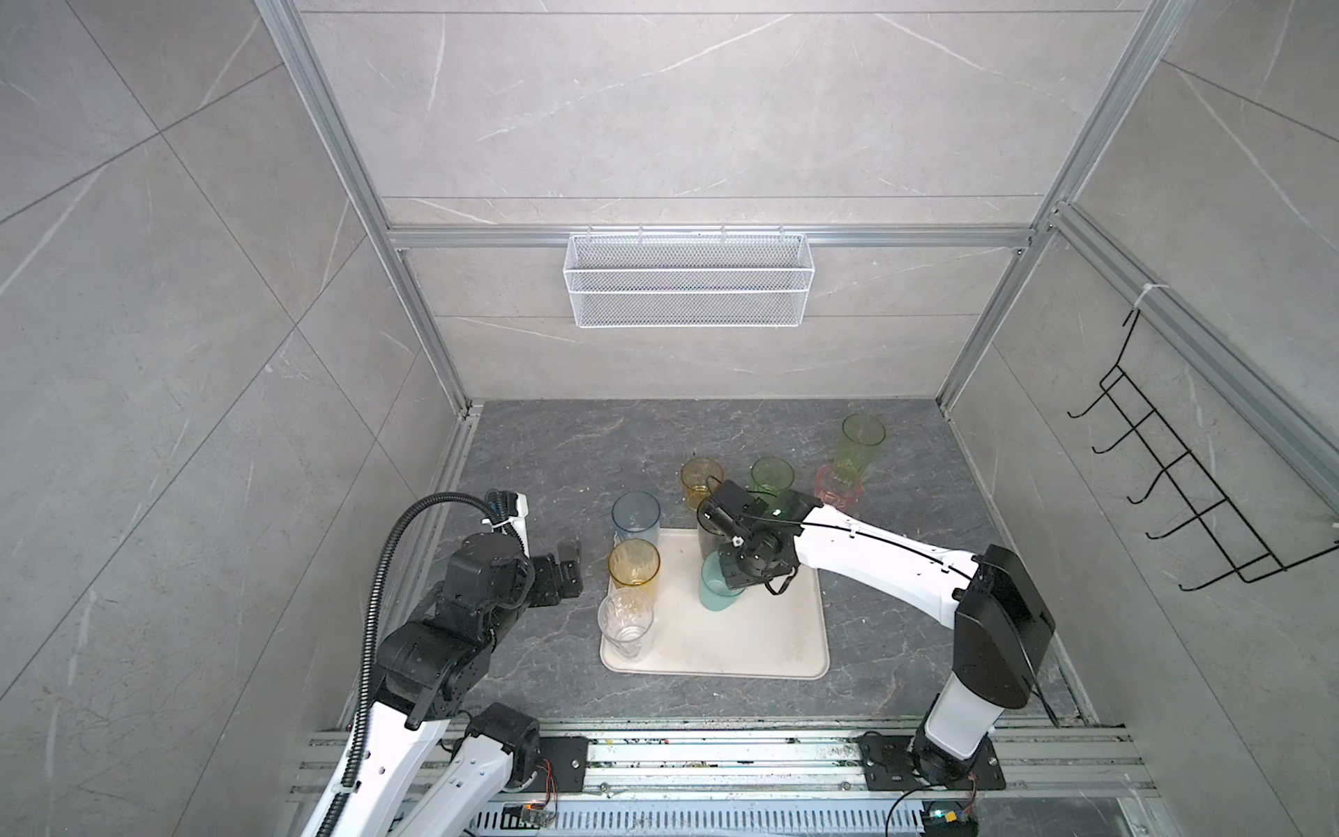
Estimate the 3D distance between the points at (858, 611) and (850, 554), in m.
0.429
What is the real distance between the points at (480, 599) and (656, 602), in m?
0.478
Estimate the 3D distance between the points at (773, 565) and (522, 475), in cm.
63.2
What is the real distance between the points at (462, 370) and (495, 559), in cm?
84.3
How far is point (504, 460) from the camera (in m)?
1.130
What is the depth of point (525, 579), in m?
0.590
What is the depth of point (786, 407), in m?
1.226
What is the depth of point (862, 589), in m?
0.932
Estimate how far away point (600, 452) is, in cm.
114.1
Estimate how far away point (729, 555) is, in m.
0.768
